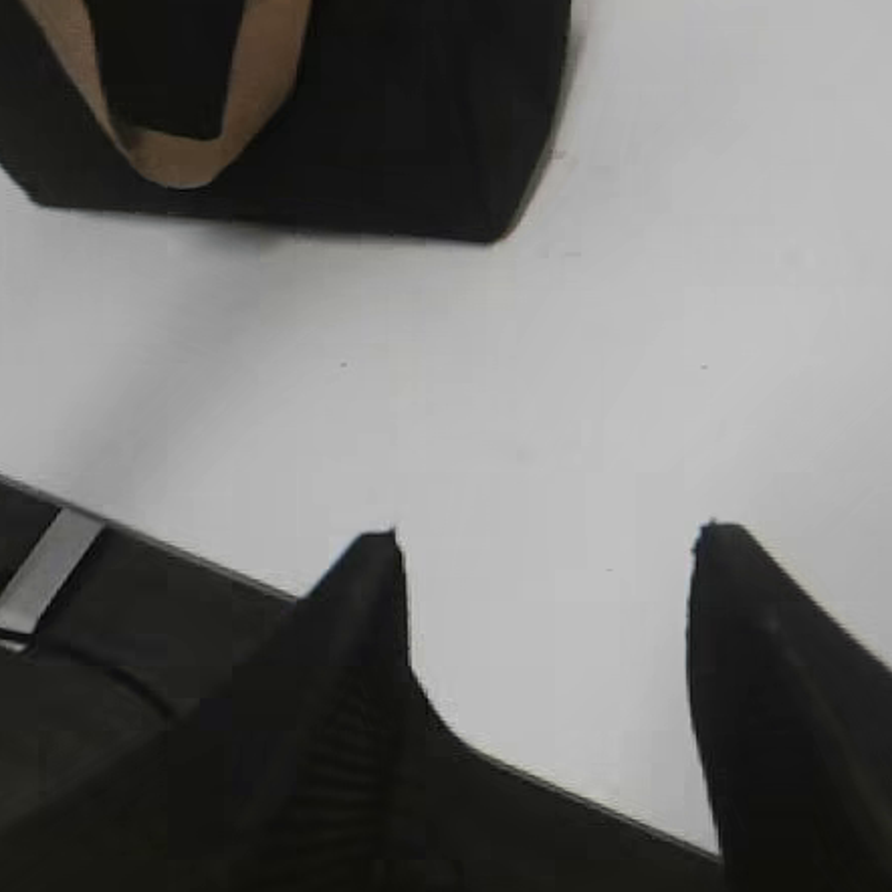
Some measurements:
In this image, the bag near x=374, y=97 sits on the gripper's left.
